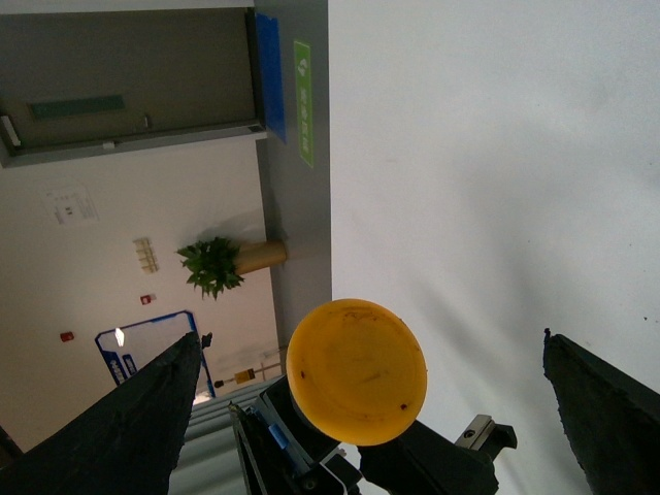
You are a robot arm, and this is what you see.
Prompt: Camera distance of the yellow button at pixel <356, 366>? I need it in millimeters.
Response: 101 mm from the camera.

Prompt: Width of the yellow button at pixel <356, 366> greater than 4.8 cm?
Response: Nope

